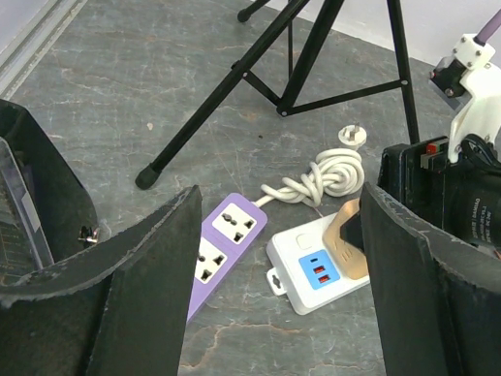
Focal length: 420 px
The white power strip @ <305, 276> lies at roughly 401 mm from the camera.
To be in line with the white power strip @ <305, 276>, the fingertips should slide 19 mm to the right.
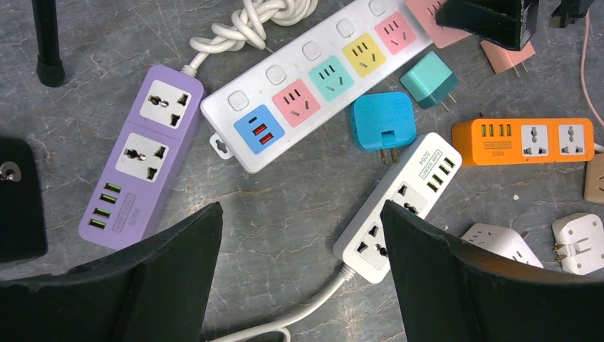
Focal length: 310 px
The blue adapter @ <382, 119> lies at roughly 313 mm from the camera.
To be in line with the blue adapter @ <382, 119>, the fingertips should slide 80 mm to the right.
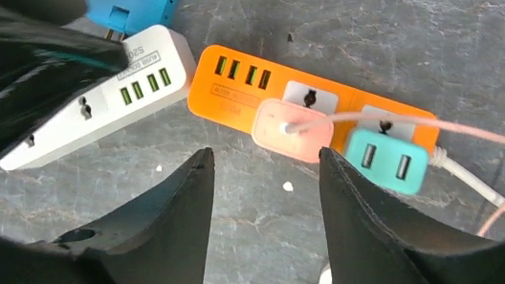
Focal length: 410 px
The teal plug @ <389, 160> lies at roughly 209 mm from the camera.
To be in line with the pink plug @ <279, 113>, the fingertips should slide 6 mm to the right.
